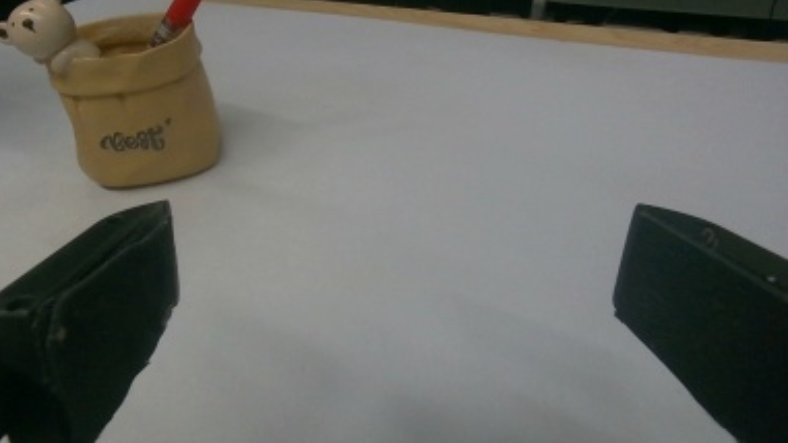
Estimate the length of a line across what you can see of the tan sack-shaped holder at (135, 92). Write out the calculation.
True size ≈ 9.8 cm
Opposite edges: (114, 19), (154, 182)
Size in pixels = sqrt((154 - 114)^2 + (182 - 19)^2) = 168 px
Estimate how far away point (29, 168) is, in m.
0.284
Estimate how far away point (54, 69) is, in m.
0.211
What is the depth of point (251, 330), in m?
0.179
